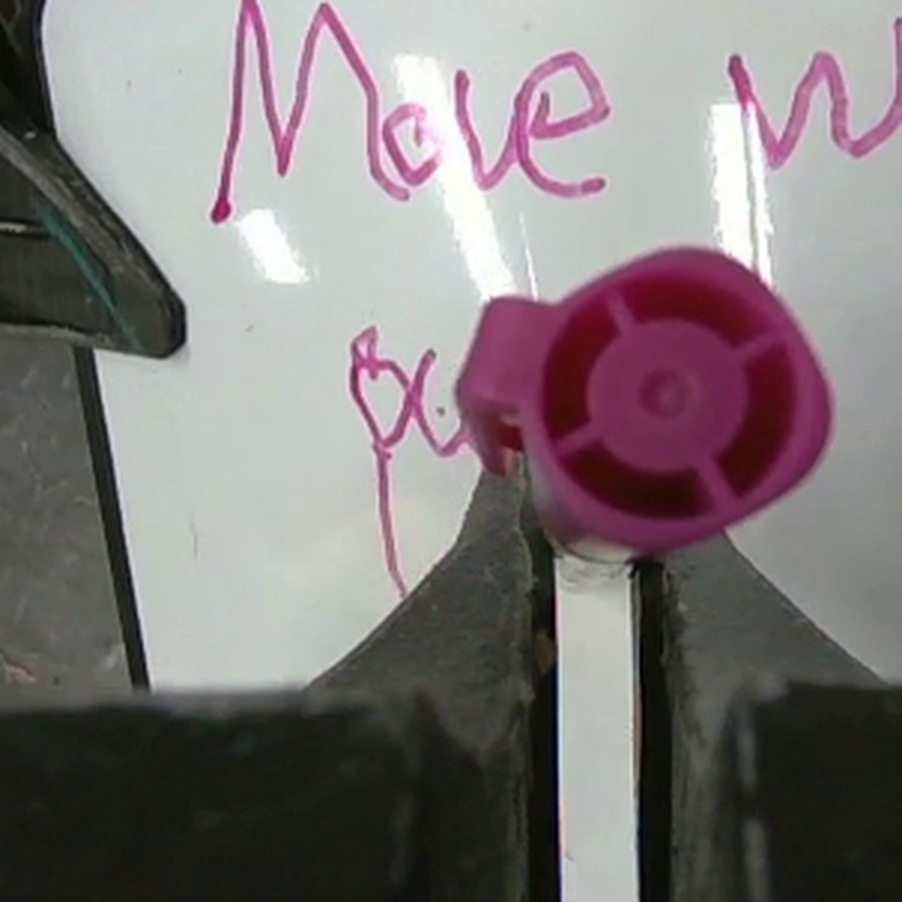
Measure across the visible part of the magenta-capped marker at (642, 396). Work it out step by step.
Actual size ≈ 1.6 cm
Edges: (608, 276), (686, 546)
Size in the image = sqrt((686 - 608)^2 + (546 - 276)^2) = 281 px
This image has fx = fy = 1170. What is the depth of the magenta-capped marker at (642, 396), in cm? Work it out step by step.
Depth = focal length * actual size / size in the image = 1170 * 1.6 / 281 = 6.7 cm
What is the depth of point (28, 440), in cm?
40.4
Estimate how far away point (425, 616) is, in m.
0.10
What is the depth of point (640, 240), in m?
0.19
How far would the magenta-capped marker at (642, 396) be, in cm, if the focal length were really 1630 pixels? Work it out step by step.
Depth = focal length * actual size / size in the image = 1630 * 1.6 / 281 = 9.3 cm
